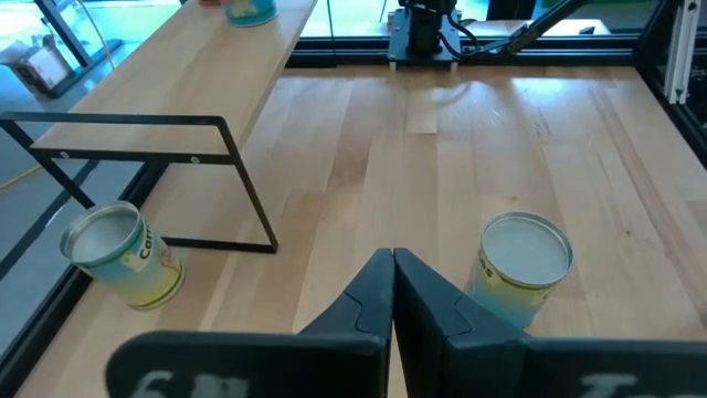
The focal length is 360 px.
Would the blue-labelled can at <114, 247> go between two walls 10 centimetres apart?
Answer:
Yes
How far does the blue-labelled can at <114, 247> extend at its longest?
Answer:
11.4 centimetres
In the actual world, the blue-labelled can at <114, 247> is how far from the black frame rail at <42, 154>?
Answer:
11.0 centimetres
